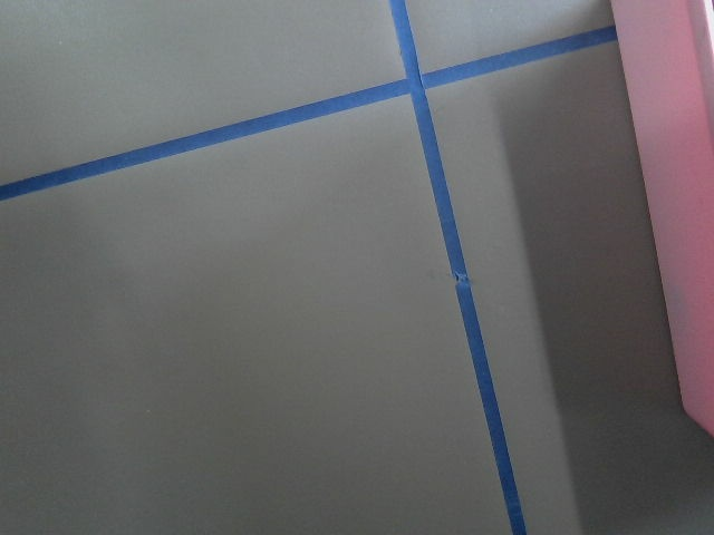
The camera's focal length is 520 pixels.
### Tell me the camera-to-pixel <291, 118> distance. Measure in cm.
Somewhere near 34.9 centimetres.

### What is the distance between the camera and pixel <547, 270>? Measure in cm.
I'd estimate 35.2 centimetres.

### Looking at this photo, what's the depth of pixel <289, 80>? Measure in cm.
Its depth is about 34.7 centimetres.

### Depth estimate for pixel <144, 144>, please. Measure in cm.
I'd say 35.4 centimetres.

